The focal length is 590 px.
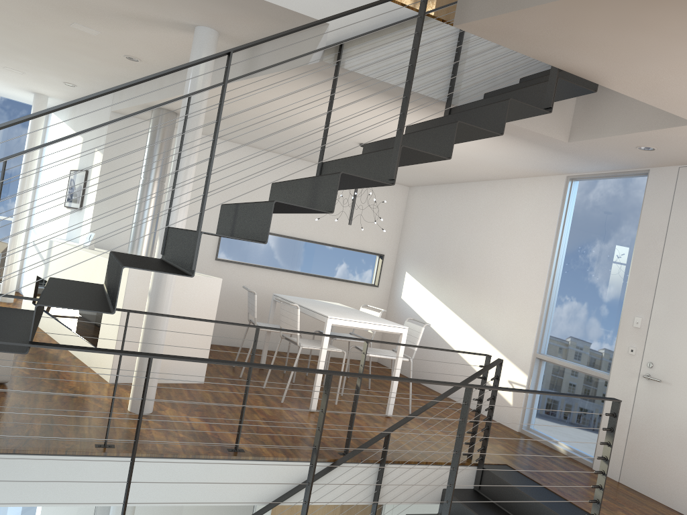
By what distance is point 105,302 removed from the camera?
227 centimetres

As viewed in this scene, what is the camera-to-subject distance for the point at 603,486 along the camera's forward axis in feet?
9.91

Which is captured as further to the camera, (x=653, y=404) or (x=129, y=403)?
(x=653, y=404)

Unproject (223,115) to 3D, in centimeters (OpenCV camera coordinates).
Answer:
(-103, -135, 509)

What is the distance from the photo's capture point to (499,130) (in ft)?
8.75

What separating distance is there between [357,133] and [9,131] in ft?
16.8

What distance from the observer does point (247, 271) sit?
6.60m

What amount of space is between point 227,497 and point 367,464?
2.81 ft

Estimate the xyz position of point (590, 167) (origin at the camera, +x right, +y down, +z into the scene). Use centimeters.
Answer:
(189, -81, 455)

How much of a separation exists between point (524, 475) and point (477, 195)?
3.04m

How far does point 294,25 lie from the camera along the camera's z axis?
3333mm

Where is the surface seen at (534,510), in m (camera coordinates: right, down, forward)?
(1.10, 1.37, 3.42)

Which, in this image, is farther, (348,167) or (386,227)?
(386,227)

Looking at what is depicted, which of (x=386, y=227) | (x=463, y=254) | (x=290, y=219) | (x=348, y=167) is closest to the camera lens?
(x=348, y=167)

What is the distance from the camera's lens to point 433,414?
5106mm

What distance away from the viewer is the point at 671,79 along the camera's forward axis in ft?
8.61

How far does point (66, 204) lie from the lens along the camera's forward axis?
6.54 metres

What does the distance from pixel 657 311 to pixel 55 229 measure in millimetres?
6154

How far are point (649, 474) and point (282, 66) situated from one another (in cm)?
349

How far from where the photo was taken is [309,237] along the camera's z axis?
6.86 m

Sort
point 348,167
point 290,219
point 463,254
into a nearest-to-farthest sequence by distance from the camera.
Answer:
point 348,167
point 463,254
point 290,219

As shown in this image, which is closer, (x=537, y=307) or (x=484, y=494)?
(x=484, y=494)

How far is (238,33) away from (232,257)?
3.30 meters
